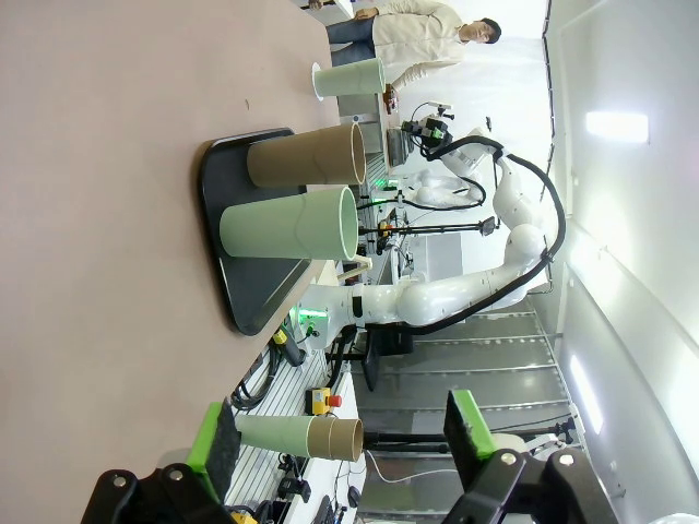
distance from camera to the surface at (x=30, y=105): 7.9in.
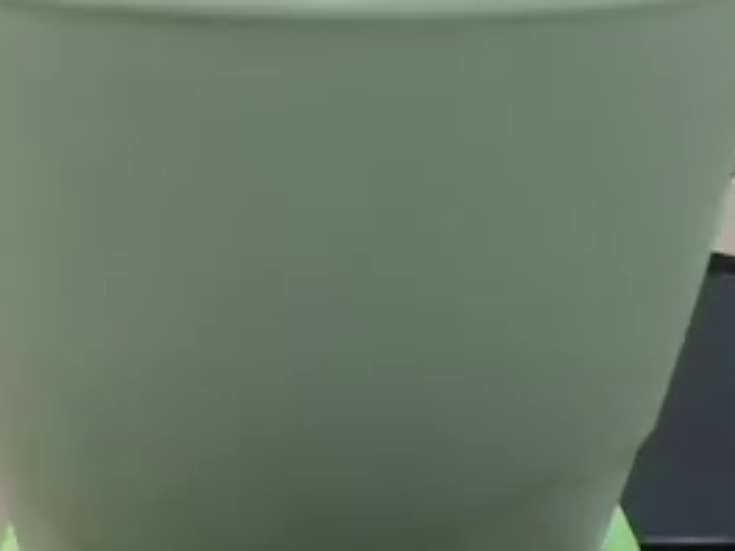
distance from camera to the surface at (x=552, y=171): 2.4in.
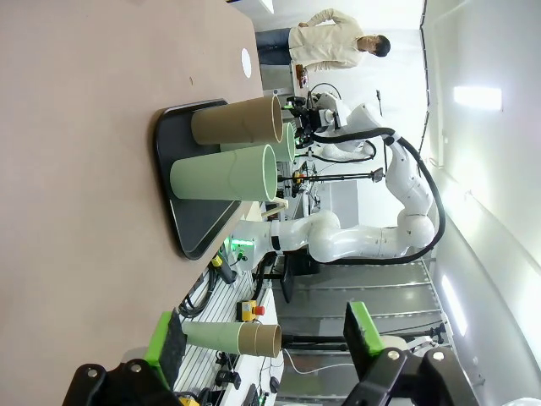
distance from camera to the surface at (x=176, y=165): 18.2in.
